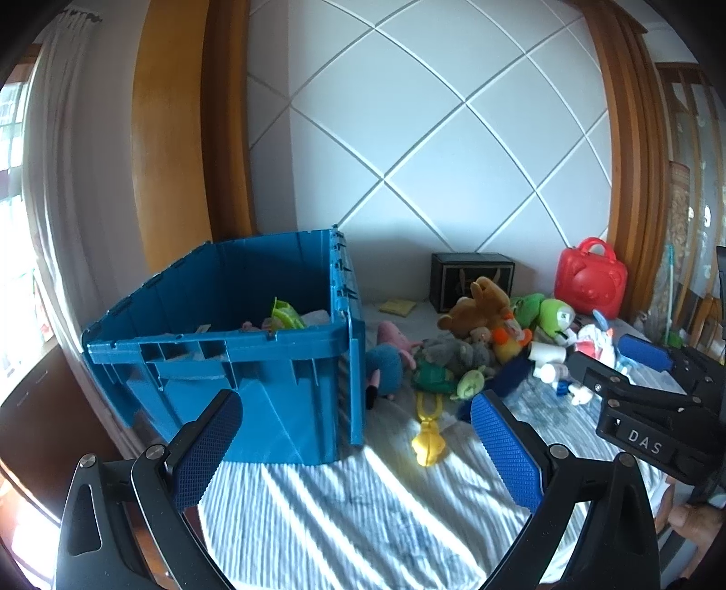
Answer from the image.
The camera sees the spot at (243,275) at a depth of eighty-one centimetres.
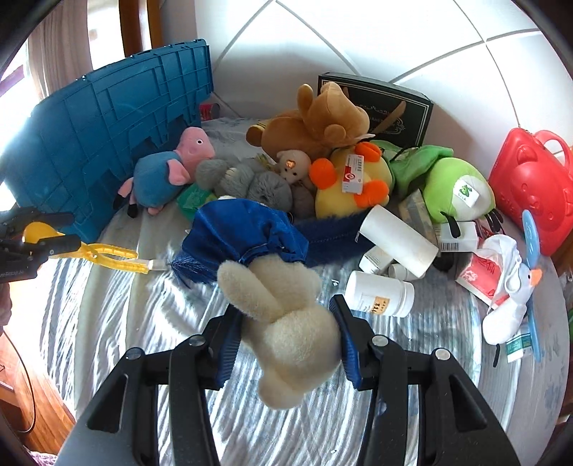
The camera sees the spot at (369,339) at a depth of eight centimetres.
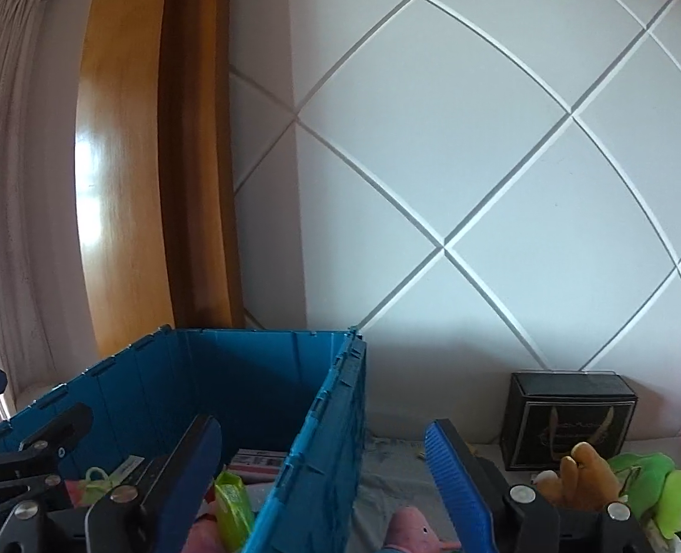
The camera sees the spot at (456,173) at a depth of sixty-eight centimetres.
